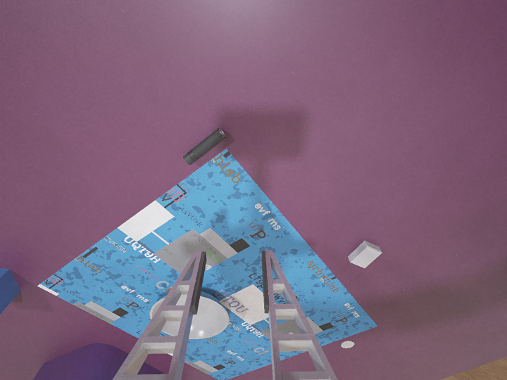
Operator: What's the camera's distance to the block seen at (x=365, y=254)? Answer in a sentence.
Robot: The block seen at (x=365, y=254) lies at roughly 29.0cm from the camera.
Operator: what's the forward distance to the bowl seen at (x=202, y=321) from the fingertips along the tool axis
Answer in a sentence.
Robot: The bowl lies ahead of the gripper tips, along the gripper axis, by 9.4cm.
Operator: I'm aiming for the battery: left or right from here? Answer in a sentence.
Robot: In this image, the battery sits on the gripper's left.
Operator: How far must the jaws travel forward to reach the level of the coin? Answer in a sentence.
Robot: Along where the gripper points, the separation between its tips and the coin is 9.8cm.
Operator: How much more must the gripper move forward for its fingers to be level with the battery? Answer in a sentence.
Robot: The axial distance from the jaws to the battery is 10.1cm.
Operator: How much reach is still needed along the approach axis to get level with the spot at pixel (x=222, y=231)? Answer in a sentence.
Robot: In the gripper's forward direction, the gap from the tips to the spot at pixel (x=222, y=231) measures 10.8cm.
Operator: Quick check: fingertips to the spot at pixel (x=232, y=108), along the approach axis, how far? Answer in a sentence.
Robot: Depth-wise, along the approach, the spot at pixel (x=232, y=108) lies in front of the fingers by 11.2cm.
Operator: How far in front of the tool tip does the spot at pixel (x=238, y=248) sit along the approach axis, ignoring sideways offset? Answer in a sentence.
Robot: The along-axis distance from the fingertips to the spot at pixel (x=238, y=248) works out to 10.7cm.
